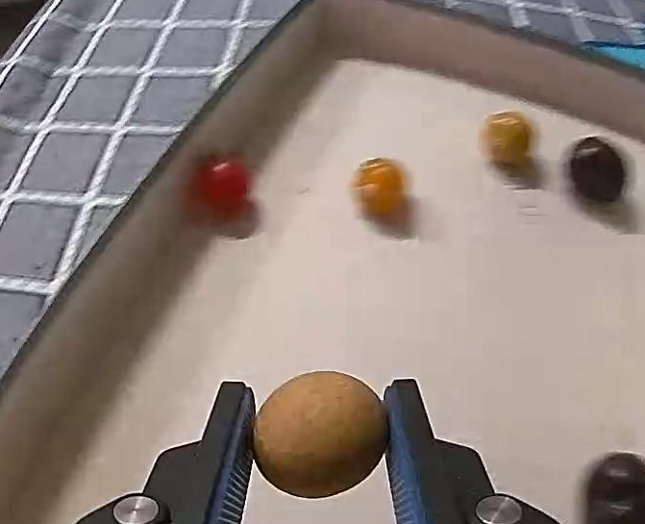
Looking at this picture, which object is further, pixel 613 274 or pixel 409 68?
pixel 409 68

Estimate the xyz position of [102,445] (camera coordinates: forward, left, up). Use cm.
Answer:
(16.8, 6.8, -5.7)

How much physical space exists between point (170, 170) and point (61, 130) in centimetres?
9.3

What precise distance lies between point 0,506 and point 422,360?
13.9 centimetres

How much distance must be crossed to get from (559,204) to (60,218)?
0.201 meters

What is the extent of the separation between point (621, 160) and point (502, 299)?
7.9 cm

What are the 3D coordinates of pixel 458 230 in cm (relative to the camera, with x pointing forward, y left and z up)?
(21.6, -5.1, 1.2)

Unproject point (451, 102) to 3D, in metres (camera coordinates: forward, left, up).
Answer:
(0.258, -0.059, 0.072)

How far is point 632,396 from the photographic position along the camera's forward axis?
0.178m

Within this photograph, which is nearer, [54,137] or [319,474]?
[319,474]

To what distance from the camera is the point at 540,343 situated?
0.189 metres

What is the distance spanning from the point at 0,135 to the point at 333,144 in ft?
0.513

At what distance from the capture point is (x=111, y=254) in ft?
0.585

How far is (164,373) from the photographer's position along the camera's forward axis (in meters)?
0.183

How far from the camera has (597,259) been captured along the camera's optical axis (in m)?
0.209

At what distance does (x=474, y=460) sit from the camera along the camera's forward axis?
0.306ft

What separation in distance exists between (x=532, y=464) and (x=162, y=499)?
0.123m

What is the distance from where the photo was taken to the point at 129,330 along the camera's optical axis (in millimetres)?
189

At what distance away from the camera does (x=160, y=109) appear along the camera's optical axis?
0.260m

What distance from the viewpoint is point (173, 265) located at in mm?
204

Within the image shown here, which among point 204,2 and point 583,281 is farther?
point 204,2

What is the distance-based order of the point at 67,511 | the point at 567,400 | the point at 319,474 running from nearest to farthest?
the point at 319,474 < the point at 67,511 < the point at 567,400

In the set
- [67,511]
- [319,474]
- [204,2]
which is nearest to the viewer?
[319,474]
